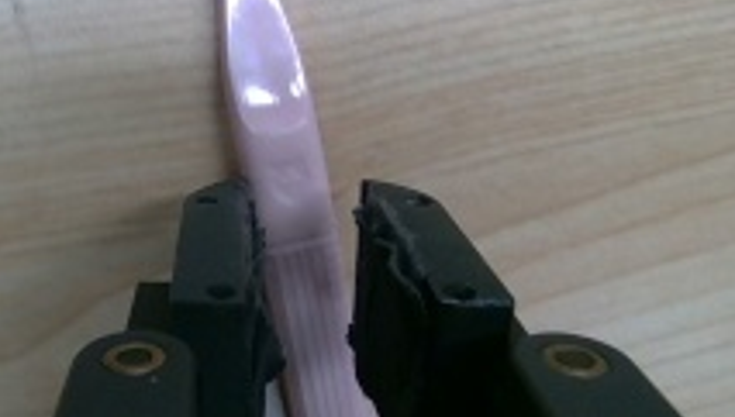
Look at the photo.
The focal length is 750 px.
At what distance from the camera does the surface at (x=150, y=198) appear, in millimeters? Just the number.
=> 110
Say whether the surface at (x=609, y=270) is located less than 78 millimetres from the camera that shot this. Yes or no?
=> No
Depth to the surface at (x=391, y=156), please. (Unit: millimeters) Just the number.
=> 121
please estimate depth for the handle seen at (x=267, y=94)
(Unit: millimeters) Just the number.
=> 111
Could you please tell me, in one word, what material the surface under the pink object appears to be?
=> Wood
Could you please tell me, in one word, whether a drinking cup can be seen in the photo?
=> No
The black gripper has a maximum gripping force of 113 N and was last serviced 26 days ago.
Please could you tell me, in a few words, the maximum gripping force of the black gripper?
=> 113 N
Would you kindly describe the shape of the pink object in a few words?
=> Long, narrow and tapering
